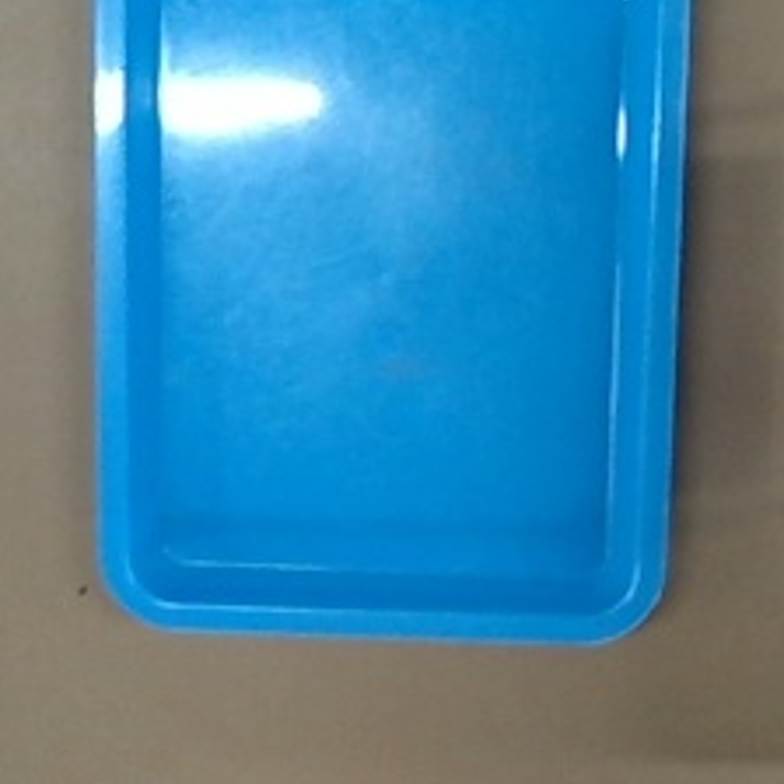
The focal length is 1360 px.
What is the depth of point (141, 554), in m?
0.65
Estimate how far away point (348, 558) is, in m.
0.66
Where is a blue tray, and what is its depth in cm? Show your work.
Pixel: (397, 127)
Opposite edges: (98, 263), (675, 279)
Span in the image = sqrt((675 - 98)^2 + (279 - 263)^2) = 577 px
True span: about 26.4 cm
Depth = focal length * true span / span in the image = 1360 * 26.4 / 577 = 62.2 cm
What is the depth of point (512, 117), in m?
0.63
